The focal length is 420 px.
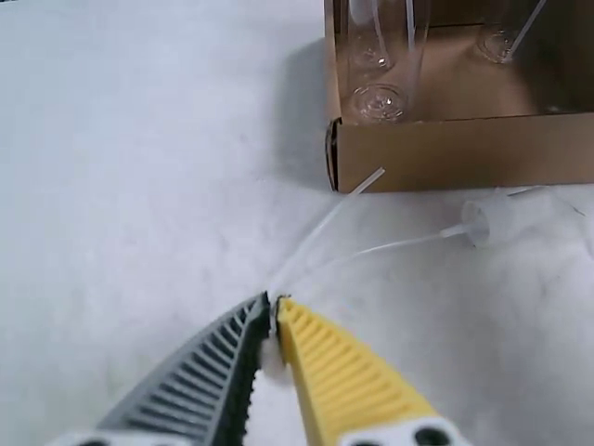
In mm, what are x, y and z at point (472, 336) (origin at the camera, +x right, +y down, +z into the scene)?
(85, 54, 194)

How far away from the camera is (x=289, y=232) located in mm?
238

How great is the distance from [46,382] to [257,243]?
0.123 meters

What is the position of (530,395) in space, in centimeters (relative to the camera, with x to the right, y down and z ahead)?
(10.5, 7.6, 18.2)

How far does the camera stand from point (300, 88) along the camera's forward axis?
0.299m

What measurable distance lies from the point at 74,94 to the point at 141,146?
7.6cm

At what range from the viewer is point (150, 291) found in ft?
0.737

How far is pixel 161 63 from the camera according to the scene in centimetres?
31.8

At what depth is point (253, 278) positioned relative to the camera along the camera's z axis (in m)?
0.226

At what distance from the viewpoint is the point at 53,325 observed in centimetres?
21.7

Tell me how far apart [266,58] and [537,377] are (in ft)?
0.862

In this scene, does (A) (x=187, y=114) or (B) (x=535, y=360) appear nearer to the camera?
(B) (x=535, y=360)

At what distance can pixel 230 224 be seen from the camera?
0.244 m

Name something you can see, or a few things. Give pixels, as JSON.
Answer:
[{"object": "dip tube", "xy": [365, 184]}]

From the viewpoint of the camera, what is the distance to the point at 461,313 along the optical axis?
199mm

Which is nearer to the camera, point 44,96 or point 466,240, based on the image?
point 466,240

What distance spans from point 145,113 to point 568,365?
0.927 feet

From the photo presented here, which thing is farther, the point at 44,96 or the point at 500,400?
the point at 44,96
